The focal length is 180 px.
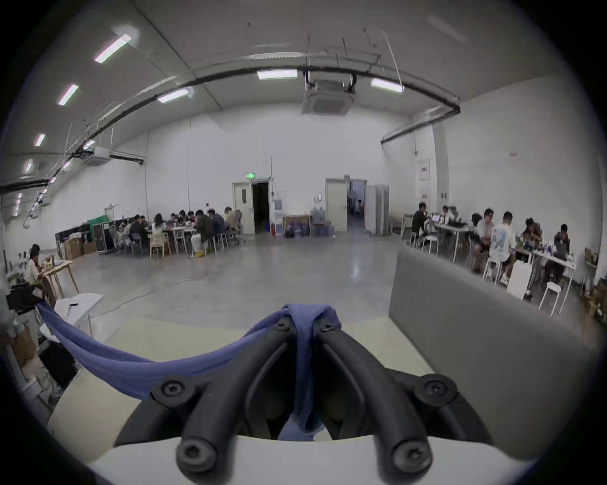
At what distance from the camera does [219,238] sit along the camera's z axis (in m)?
4.90

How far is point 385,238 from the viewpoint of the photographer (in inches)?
223.22

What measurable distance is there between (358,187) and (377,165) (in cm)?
124.0

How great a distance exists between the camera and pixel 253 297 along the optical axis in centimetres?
237.9

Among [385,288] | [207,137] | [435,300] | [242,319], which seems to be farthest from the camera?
[207,137]

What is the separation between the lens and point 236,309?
80.95 inches

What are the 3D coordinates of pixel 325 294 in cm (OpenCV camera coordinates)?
(30.8, 72.7, 246.7)

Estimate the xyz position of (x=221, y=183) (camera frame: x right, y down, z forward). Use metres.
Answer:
(-3.155, -2.261, 6.215)

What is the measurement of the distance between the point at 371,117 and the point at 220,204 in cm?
722.1

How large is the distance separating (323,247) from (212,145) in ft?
18.98

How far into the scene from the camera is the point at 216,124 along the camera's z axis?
5.61 meters

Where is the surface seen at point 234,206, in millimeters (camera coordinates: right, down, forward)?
(-2642, -1380, 6524)

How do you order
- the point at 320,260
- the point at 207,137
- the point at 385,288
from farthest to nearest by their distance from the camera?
the point at 207,137 → the point at 320,260 → the point at 385,288

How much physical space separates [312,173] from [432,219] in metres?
4.46

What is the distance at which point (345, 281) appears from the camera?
2.88 metres

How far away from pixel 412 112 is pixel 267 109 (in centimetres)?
622.5

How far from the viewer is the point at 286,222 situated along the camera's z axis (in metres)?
6.37

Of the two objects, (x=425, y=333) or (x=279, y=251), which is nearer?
(x=425, y=333)

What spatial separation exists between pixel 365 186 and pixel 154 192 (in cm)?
894.1

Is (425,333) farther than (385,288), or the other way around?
(385,288)

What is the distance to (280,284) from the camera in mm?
2812

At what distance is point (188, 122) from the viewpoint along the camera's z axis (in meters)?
5.38

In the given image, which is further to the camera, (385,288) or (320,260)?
(320,260)
